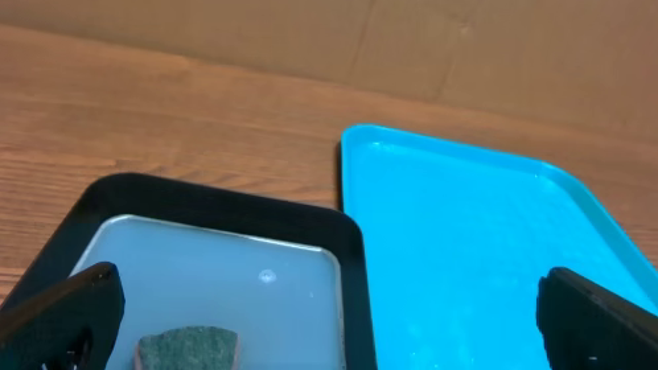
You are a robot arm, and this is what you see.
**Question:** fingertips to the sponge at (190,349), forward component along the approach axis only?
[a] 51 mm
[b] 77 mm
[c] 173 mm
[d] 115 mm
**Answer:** b

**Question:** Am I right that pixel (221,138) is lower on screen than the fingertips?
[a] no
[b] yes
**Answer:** a

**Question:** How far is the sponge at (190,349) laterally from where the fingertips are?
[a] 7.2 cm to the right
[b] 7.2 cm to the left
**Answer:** b

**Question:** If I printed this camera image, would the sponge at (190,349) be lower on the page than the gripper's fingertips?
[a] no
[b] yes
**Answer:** b

